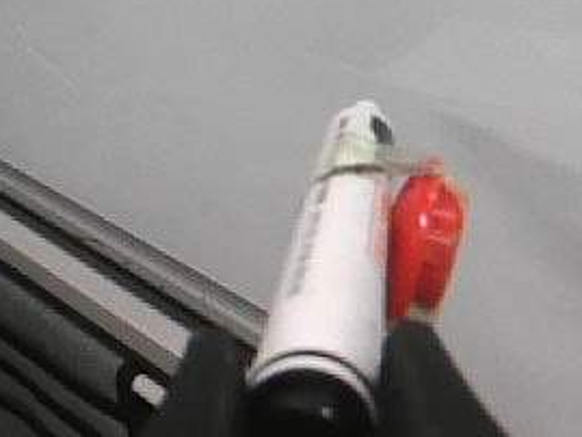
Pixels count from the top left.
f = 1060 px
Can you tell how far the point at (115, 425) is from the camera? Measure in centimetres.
Maybe 57.5 cm.
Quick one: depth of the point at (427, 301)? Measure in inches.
5.8 in.
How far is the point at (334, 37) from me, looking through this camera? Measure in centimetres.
It's 29.3 cm away.
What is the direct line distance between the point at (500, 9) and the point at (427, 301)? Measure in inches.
I get 4.8 in.
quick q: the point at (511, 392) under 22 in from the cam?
yes
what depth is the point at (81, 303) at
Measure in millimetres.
Maybe 518 mm.
